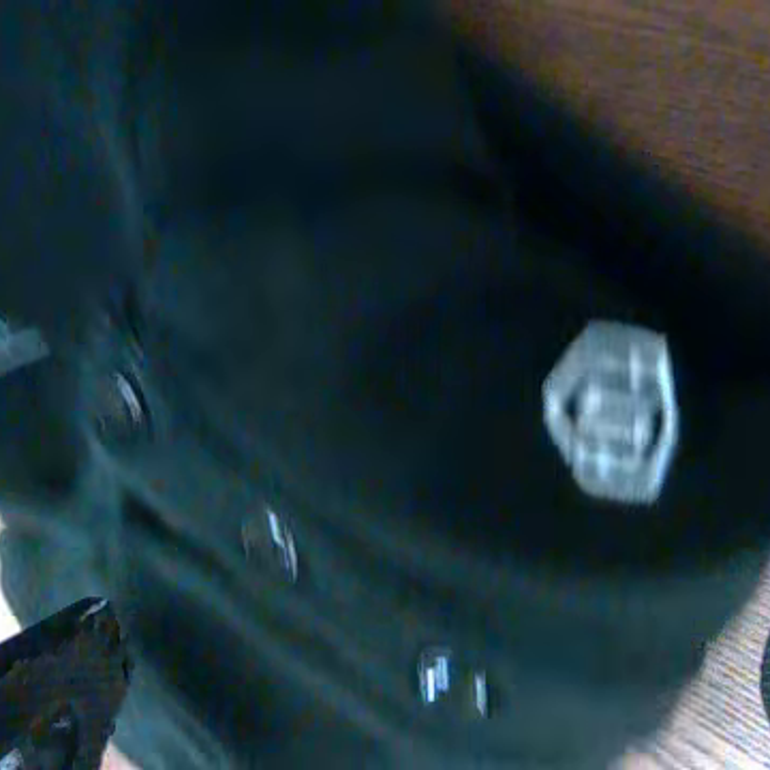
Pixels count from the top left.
offset from gripper axis to the black fabric seen at [302, 321] (centimeters): left by 3.2, up by 2.0
the black fabric seen at [302, 321] along-axis distance ahead of gripper (centimeters): 7.4
